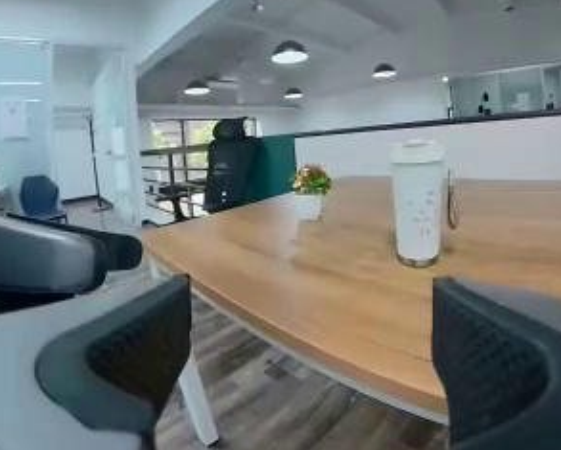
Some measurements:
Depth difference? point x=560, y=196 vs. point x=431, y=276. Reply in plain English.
Along the viewing axis, point x=560, y=196 lies beyond point x=431, y=276 by 20.4 centimetres.
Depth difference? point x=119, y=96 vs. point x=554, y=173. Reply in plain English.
Along the viewing axis, point x=119, y=96 lies beyond point x=554, y=173 by 260.7 centimetres.
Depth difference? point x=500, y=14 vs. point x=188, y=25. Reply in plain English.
Along the viewing axis, point x=500, y=14 lies beyond point x=188, y=25 by 133.1 centimetres.
